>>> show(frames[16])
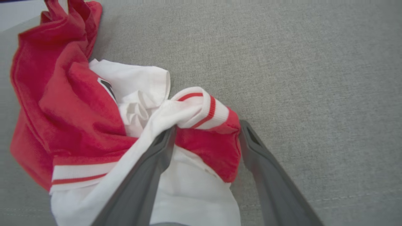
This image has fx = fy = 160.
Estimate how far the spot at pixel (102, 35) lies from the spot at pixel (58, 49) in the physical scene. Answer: 3.3 inches.
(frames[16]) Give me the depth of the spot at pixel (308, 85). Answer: 5.2 inches.
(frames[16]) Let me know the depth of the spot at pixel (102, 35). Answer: 8.3 inches.
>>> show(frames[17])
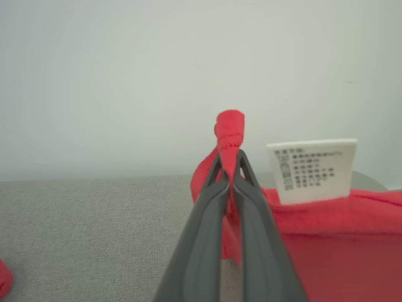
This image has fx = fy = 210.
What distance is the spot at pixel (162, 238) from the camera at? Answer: 12.1 inches.
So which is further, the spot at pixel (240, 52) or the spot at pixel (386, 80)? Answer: The spot at pixel (386, 80).
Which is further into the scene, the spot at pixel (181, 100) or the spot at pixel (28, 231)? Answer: The spot at pixel (181, 100).
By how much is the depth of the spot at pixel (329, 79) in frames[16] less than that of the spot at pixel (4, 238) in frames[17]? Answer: 6.3 inches.
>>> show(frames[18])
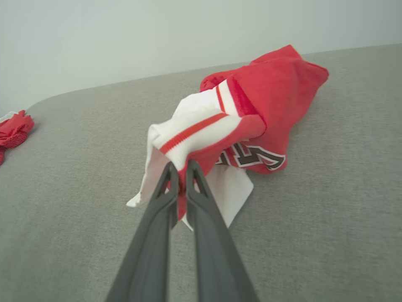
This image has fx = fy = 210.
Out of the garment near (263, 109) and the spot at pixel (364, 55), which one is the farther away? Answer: The spot at pixel (364, 55).
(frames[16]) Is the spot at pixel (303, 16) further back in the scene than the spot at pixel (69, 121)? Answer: Yes.
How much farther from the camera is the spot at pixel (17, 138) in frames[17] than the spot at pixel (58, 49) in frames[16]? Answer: 12.4 inches.
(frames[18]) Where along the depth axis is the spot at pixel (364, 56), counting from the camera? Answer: 12.8 inches.
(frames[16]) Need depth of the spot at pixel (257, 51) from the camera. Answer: 6.0 inches.
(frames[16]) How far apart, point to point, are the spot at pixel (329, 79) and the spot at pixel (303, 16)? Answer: 3.2 inches.
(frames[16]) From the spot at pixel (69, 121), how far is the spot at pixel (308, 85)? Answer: 7.4 inches.
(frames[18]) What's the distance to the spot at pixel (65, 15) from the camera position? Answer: 19.9 inches.
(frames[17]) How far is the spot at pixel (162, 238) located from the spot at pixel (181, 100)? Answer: 11.4 inches.
